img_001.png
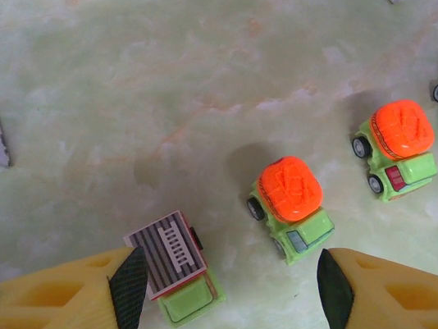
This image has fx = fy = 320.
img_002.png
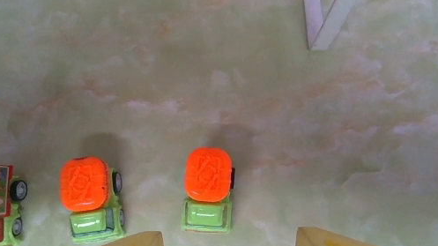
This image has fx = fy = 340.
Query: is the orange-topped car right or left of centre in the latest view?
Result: Left.
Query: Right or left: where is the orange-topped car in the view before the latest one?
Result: Right.
